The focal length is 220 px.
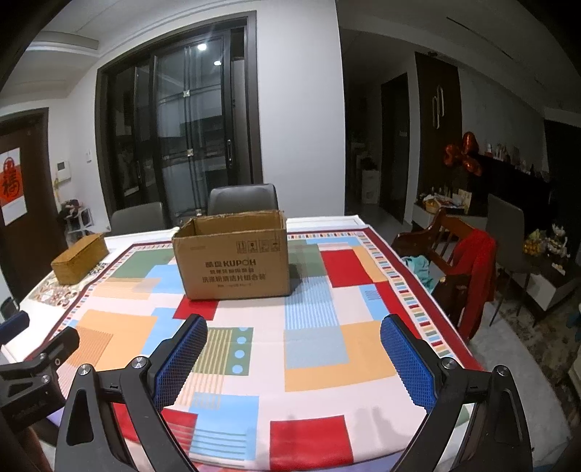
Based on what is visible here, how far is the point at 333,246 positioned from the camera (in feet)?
2.25

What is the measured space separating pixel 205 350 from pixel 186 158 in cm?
167.6

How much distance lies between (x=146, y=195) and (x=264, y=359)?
6.624ft

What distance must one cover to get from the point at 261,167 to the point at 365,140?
293.3 centimetres

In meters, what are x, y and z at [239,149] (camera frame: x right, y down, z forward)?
(-0.408, -0.756, 1.539)

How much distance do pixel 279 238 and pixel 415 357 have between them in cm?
35.7

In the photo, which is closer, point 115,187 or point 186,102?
point 186,102

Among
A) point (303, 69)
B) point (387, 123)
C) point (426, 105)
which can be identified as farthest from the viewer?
point (387, 123)

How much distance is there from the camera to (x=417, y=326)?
36.5 centimetres

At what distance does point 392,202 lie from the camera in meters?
3.16

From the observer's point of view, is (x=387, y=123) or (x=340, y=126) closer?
(x=340, y=126)

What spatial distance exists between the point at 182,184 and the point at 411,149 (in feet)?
8.49

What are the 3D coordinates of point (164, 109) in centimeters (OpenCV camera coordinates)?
(-106.4, -115.1, 134.5)

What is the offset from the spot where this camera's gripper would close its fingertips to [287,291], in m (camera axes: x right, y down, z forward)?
(-0.015, 0.052, 0.342)

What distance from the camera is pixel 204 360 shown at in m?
0.33

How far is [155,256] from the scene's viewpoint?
26.82 inches

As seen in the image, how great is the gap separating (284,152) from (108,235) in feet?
5.86

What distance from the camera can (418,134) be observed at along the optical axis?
207.9 cm

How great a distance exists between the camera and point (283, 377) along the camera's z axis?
30.0 cm

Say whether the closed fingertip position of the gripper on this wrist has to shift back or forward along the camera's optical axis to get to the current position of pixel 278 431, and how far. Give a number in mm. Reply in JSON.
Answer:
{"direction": "forward", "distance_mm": 89}

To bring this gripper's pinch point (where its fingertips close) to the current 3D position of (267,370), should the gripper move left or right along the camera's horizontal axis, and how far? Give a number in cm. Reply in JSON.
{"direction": "left", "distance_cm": 4.2}

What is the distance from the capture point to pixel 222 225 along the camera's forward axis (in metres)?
0.54

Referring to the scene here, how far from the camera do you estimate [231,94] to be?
4.356 ft

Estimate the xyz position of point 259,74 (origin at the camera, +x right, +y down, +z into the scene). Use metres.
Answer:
(-0.243, -1.218, 1.197)

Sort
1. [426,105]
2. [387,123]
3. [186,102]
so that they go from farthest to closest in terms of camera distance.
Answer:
1. [387,123]
2. [426,105]
3. [186,102]

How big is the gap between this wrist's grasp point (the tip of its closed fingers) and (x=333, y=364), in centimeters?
24.5

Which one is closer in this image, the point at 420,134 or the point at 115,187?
the point at 115,187
